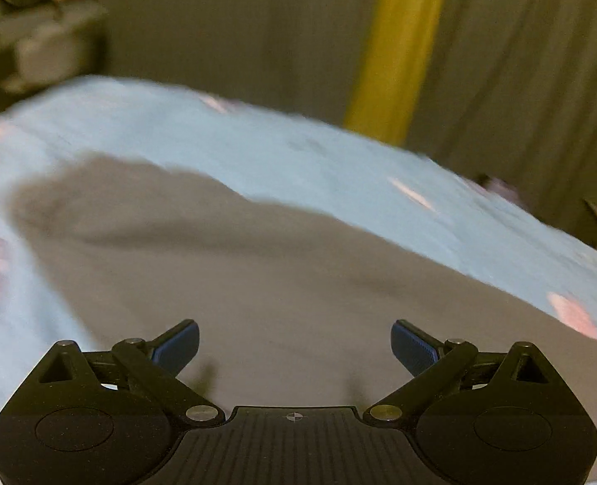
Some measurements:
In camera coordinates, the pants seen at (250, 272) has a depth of 10.5 inches.
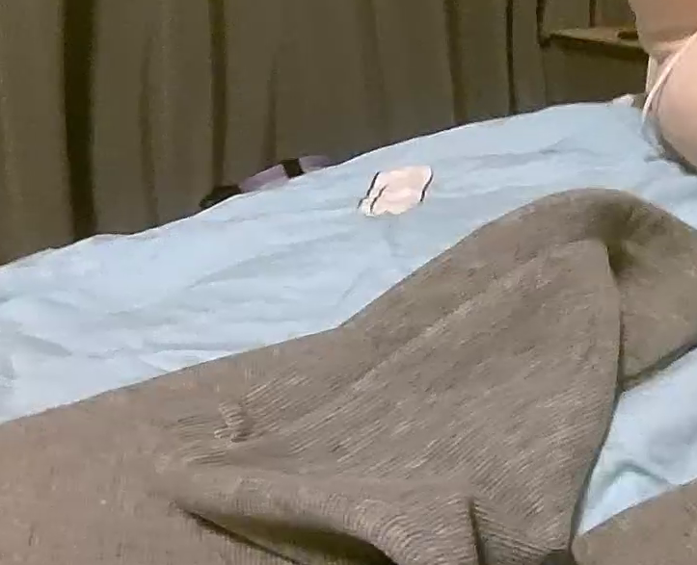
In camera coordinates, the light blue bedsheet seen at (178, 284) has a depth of 14.1 inches.
